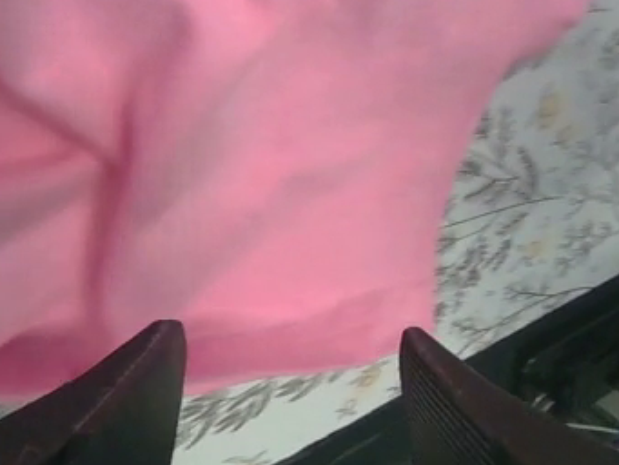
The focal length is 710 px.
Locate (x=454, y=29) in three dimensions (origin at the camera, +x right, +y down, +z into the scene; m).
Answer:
(0.044, -0.061, 0.219)

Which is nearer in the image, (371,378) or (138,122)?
(138,122)

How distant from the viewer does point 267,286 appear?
0.800ft

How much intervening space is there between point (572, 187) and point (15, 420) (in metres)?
0.280

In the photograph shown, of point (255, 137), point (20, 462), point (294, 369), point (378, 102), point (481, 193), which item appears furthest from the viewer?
point (481, 193)

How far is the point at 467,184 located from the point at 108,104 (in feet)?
0.506

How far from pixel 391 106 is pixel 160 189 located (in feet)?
0.280

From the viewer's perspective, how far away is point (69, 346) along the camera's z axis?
0.204m

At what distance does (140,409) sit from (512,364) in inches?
11.30

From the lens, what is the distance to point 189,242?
0.217 m

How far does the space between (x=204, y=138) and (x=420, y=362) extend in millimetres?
96

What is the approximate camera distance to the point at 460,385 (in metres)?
0.105

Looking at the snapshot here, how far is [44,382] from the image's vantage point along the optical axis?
20.0 cm

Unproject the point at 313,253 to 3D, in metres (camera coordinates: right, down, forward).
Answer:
(0.001, 0.007, 0.249)

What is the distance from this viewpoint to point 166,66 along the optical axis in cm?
16.4

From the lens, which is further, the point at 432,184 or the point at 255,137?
the point at 432,184

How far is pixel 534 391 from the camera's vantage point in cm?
37.4

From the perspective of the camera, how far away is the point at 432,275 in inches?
11.37

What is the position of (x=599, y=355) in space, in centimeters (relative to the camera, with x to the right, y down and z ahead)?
(15.8, 6.7, 38.7)

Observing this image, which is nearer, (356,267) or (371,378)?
(356,267)

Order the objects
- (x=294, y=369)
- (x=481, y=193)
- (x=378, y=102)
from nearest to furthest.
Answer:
(x=378, y=102) → (x=294, y=369) → (x=481, y=193)

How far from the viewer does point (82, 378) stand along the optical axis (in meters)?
0.107

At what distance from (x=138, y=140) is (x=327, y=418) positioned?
6.40 inches
